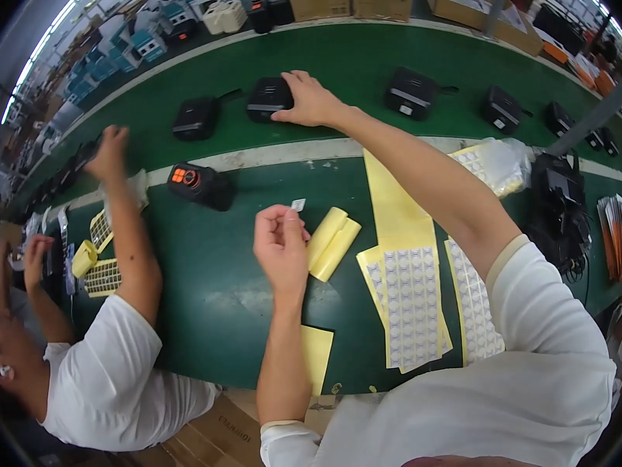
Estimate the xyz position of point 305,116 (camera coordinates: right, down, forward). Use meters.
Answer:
(-0.009, -0.173, 0.324)

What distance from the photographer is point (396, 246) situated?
0.35 meters

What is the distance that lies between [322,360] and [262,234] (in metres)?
0.21

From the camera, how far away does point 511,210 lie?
39.2 centimetres

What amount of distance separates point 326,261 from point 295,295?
70mm

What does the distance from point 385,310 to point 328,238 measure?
0.14m

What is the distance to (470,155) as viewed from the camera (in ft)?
1.09

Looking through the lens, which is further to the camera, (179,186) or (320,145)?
(320,145)

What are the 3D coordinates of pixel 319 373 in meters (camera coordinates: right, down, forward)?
(0.012, 0.220, 0.330)

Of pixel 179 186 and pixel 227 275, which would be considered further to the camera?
pixel 227 275

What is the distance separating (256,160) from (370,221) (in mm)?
223

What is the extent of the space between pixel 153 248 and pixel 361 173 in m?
0.41

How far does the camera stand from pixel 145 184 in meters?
0.43

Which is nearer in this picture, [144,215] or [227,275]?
[227,275]

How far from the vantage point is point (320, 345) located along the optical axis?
1.092 ft

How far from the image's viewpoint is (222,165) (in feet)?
1.36

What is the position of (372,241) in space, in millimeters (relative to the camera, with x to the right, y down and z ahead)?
(93, 12, 356)

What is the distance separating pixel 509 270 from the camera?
0.16 metres

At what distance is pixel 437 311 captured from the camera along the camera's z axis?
0.32 metres

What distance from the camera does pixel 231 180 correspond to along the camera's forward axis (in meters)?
0.41

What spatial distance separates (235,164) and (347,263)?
0.26m
